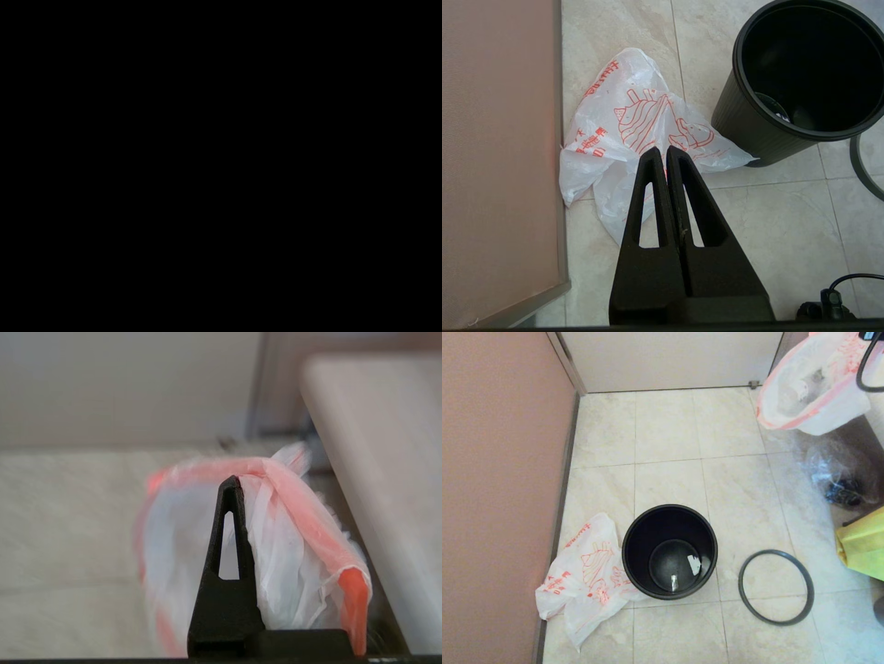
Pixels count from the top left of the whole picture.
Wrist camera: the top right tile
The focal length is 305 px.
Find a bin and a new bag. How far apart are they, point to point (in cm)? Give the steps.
Bin: at (809, 78), depth ~ 63.3 cm
New bag: at (639, 139), depth ~ 64.4 cm
Difference across the image ~ 38.0 cm
Depth difference = 64.4 - 63.3 = 1.1 cm
Straight-line distance = sqrt(difference across the image**2 + depth difference**2) = sqrt(38.0**2 + 1.1**2) = 38.0 cm
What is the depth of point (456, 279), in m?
0.31
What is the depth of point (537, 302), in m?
0.47
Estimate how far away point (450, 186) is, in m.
0.31
